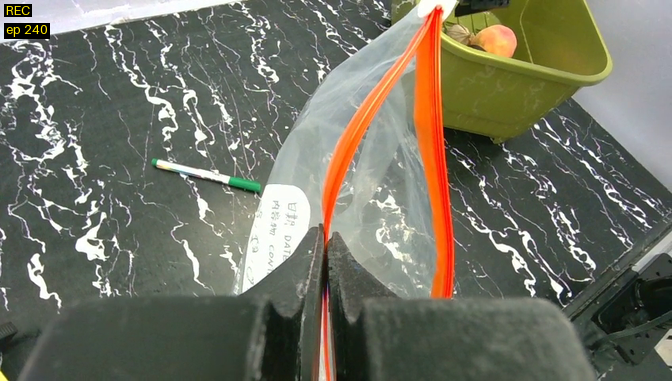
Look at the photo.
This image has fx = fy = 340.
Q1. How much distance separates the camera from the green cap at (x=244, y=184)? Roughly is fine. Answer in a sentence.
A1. The camera is 43 centimeters from the green cap at (x=244, y=184).

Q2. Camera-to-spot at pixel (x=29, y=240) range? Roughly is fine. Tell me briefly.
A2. Roughly 36 centimeters.

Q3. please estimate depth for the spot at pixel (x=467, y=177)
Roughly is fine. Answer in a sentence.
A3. It's about 52 centimeters away.

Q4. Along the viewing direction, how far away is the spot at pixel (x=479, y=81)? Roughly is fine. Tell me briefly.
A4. 43 centimeters, roughly.

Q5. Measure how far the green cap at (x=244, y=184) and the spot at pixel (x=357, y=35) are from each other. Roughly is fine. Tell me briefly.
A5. About 37 centimeters.

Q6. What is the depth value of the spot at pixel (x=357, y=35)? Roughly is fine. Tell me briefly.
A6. About 62 centimeters from the camera.

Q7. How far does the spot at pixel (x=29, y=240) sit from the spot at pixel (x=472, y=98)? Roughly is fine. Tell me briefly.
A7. Somewhere around 55 centimeters.

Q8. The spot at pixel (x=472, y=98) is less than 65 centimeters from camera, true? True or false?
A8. true

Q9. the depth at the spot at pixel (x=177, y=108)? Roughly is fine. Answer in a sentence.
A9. I'd say 48 centimeters.

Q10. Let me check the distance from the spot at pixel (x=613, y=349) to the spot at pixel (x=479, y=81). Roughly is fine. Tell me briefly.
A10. 39 centimeters or so.

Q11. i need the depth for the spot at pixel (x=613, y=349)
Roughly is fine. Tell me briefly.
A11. Roughly 44 centimeters.

